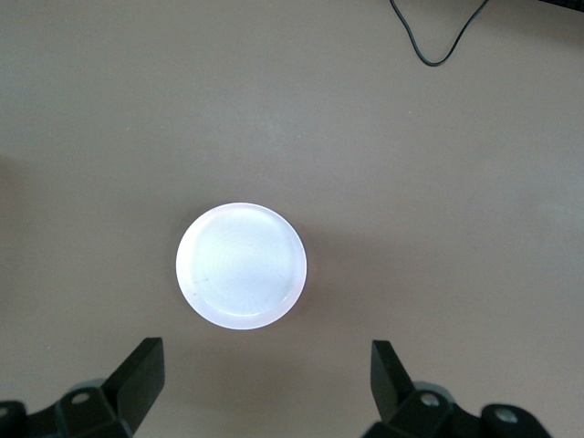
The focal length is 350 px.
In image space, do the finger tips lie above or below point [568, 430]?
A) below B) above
B
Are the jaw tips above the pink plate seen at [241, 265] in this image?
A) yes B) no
B
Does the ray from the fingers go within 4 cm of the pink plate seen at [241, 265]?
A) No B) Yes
A
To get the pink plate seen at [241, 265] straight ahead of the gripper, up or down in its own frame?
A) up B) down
B
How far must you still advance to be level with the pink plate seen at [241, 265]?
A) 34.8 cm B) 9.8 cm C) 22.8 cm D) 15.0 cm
A
